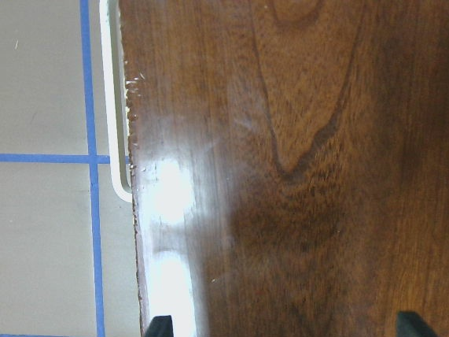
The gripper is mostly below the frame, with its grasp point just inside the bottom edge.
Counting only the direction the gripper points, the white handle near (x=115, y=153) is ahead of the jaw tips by 13.2 cm.
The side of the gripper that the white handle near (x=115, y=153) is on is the left.
